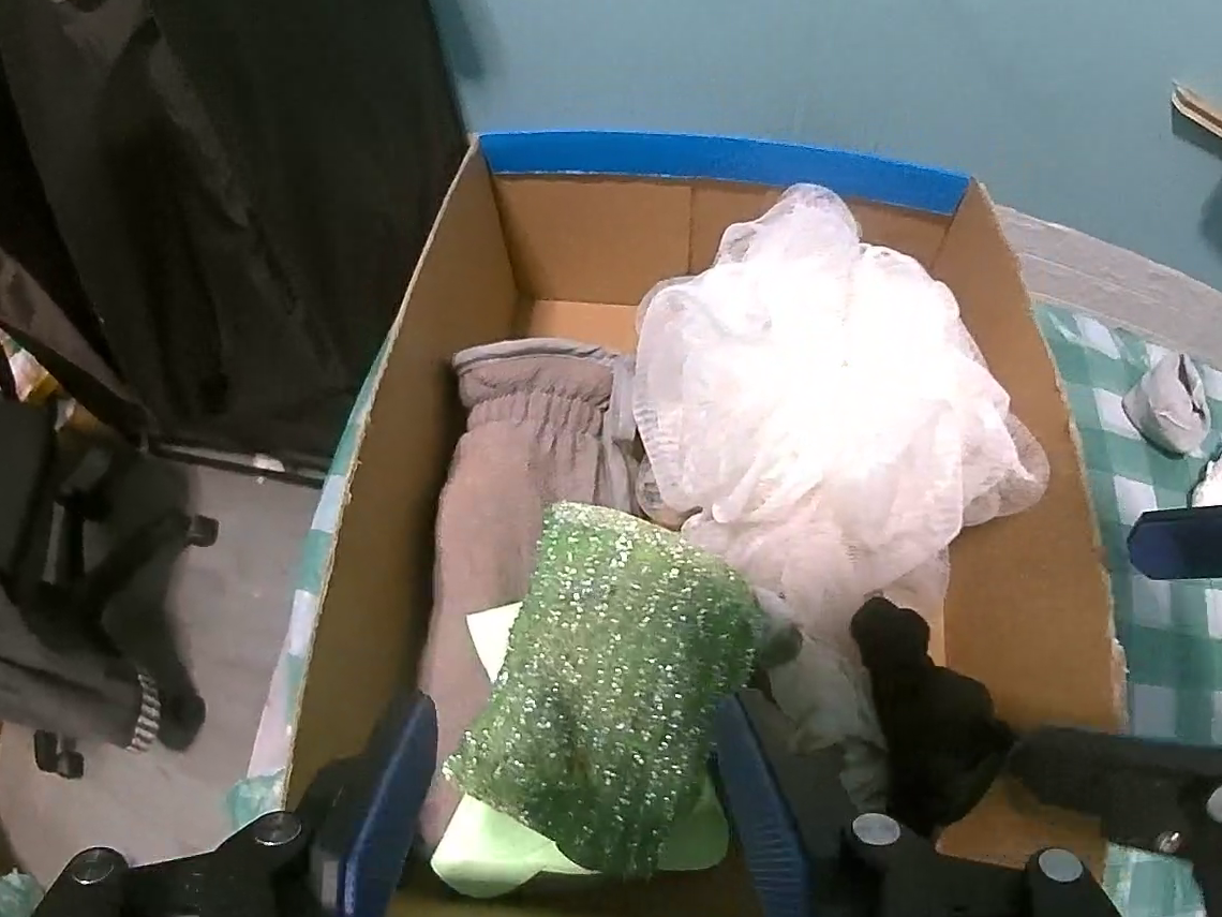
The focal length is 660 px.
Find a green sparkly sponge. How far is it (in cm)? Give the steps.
Position in the image: (632, 633)
Edge pixels: (549, 838), (673, 531)
Size in pixels = sqrt((673 - 549)^2 + (838 - 531)^2) = 331 px
Real size ≈ 10.1 cm
Depth = focal length * real size / size in pixels = 660 * 10.1 / 331 = 20.1 cm
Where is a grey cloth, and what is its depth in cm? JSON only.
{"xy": [537, 444], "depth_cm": 23.5}
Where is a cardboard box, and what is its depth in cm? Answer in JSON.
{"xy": [555, 231], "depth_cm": 29.8}
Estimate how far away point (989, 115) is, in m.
0.61
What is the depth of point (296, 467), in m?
1.14
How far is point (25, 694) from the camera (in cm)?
62.0
